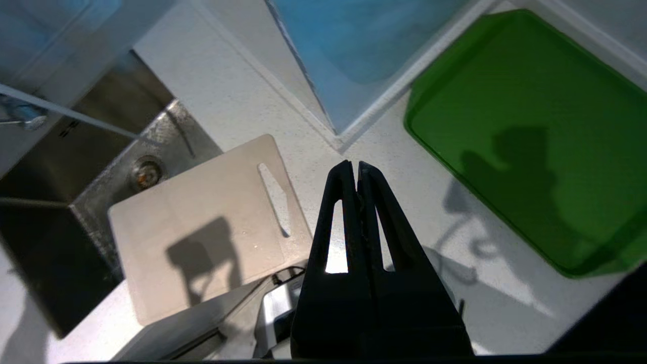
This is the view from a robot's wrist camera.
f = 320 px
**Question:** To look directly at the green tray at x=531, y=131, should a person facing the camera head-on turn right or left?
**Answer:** left

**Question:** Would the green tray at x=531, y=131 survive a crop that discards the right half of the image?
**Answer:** no

